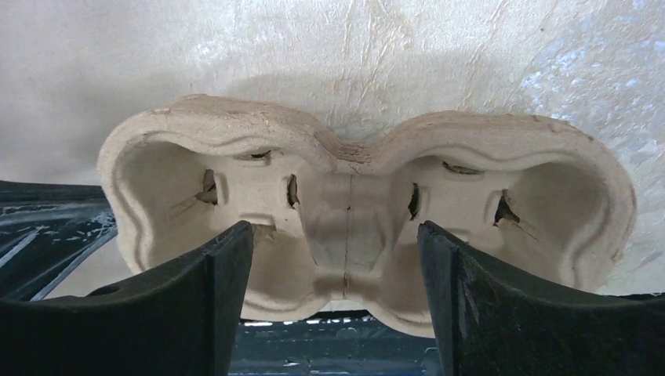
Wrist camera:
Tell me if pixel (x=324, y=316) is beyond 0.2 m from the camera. Yes
